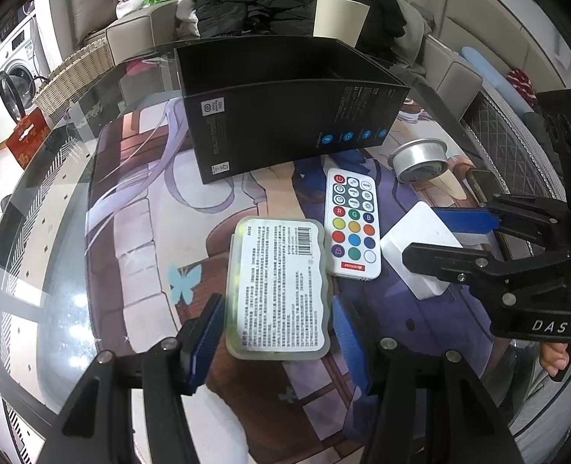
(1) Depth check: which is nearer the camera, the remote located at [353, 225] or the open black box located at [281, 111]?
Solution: the open black box
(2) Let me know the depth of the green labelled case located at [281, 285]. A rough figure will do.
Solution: 12 cm
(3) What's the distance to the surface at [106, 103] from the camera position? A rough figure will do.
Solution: 68 cm
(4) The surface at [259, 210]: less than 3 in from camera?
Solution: no
